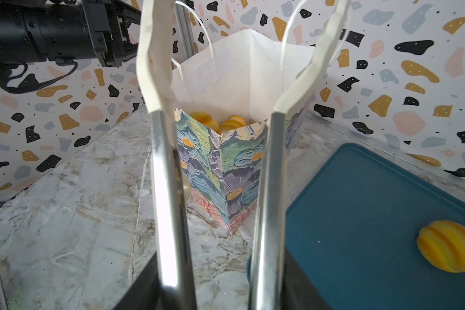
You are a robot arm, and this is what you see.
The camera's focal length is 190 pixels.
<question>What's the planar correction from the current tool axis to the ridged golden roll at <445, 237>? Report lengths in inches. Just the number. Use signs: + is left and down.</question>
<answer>(-13.8, 7.0)</answer>
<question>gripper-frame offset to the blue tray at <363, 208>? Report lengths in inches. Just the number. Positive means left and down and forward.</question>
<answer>(-10.9, 7.8, 8.3)</answer>
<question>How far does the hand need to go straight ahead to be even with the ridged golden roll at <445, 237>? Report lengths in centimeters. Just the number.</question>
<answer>13.6</answer>
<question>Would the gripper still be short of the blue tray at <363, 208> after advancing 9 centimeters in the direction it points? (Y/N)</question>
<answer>Y.</answer>
